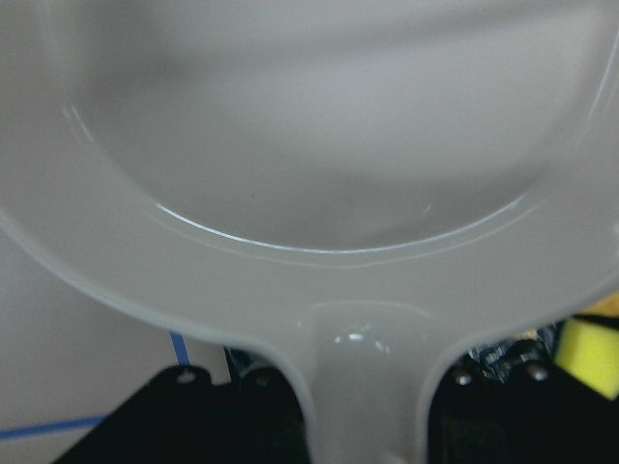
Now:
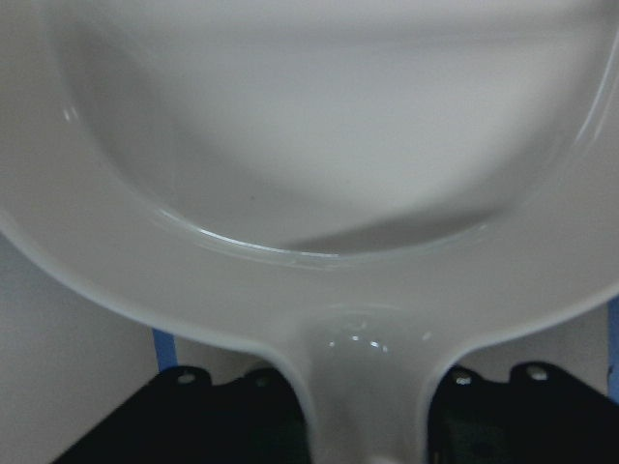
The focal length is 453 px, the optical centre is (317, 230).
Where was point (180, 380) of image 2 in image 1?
on the gripper
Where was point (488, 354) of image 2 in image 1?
out of view
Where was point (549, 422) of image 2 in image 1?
on the gripper
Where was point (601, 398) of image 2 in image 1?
on the gripper
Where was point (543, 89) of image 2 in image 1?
out of view
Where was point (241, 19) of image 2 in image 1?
out of view
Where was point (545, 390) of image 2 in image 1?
on the gripper
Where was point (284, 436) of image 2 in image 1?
on the gripper
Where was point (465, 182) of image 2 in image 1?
out of view
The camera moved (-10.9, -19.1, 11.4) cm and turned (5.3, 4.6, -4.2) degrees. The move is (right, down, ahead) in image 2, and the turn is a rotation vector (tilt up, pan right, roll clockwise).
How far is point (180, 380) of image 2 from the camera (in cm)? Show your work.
In image 1: it moves with the camera, so can't triangulate
Depth by eye ≈ 10.8 cm
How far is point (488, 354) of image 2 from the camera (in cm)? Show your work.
In image 1: out of view, so can't triangulate
Depth by eye ≈ 19.2 cm
